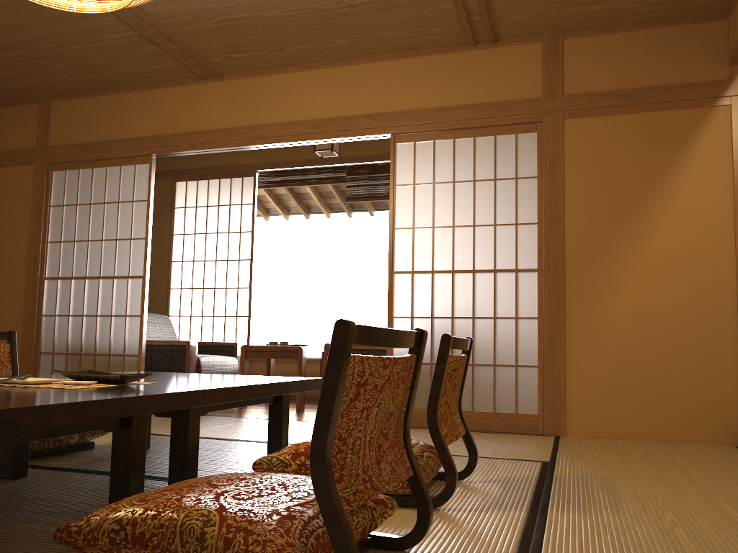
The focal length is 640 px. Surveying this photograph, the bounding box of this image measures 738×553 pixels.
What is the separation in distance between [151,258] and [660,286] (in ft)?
16.6

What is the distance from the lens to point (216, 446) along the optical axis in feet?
10.3

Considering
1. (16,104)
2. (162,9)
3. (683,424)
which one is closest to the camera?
(683,424)

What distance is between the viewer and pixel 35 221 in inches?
203

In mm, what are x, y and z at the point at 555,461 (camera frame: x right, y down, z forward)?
(848, 784, 2910)

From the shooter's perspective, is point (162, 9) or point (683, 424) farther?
point (162, 9)

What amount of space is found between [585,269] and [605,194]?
0.47 metres

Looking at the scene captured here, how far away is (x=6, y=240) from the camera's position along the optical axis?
5.24 meters

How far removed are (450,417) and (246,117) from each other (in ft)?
10.6

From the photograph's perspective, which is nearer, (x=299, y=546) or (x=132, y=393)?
(x=299, y=546)

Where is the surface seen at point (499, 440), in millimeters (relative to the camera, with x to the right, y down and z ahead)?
(731, 845, 3571)

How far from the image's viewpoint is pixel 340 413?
1.22 metres

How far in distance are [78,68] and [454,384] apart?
158 inches

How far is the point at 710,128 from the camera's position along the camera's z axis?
3.70 meters

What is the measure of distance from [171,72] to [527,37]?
256cm

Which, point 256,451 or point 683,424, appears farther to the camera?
point 683,424

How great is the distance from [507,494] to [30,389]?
1.55m

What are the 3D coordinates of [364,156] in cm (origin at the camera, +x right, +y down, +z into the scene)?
(-5, -128, 614)

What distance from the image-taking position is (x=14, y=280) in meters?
5.17

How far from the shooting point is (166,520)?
4.22 ft

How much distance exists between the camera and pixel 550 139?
13.0 feet

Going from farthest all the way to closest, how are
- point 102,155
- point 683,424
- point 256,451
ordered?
point 102,155 > point 683,424 > point 256,451

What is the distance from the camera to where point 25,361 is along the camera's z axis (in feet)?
16.5
